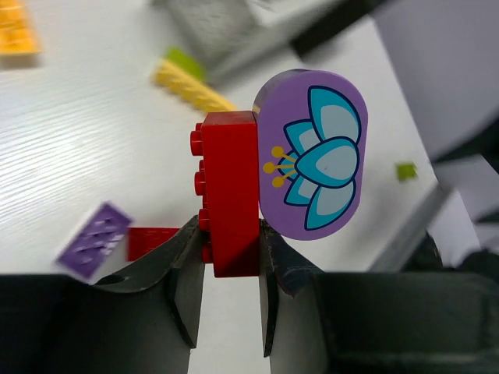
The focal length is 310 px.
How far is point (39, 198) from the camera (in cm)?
26.4
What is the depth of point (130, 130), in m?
0.315
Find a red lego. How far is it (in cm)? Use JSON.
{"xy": [226, 139], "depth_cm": 10.8}
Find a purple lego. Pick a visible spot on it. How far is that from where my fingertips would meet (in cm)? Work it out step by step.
Where the fingertips would meet: pixel (232, 224), depth ≈ 14.9 cm
Purple lego: pixel (87, 251), depth ≈ 26.1 cm
Forward = object depth - fingertip depth = 26.1 - 14.9 = 11.2 cm
Right of the fingertips ≈ -12.9 cm
Down from the fingertips ≈ 3.6 cm
Total distance = √(forward² + right² + down²) = √(11.2² + (-12.9)² + 3.6²) = 17.5 cm
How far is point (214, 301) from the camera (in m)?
0.343
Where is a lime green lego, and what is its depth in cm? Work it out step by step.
Pixel: (175, 54)
Opposite edges: (167, 50), (205, 75)
Span in pixels = √((205 - 167)² + (75 - 50)²) = 45 px
Real span ≈ 4.6 cm
Distance = focal length · real span / span in pixels = 310 · 4.6 / 45 = 31.7 cm
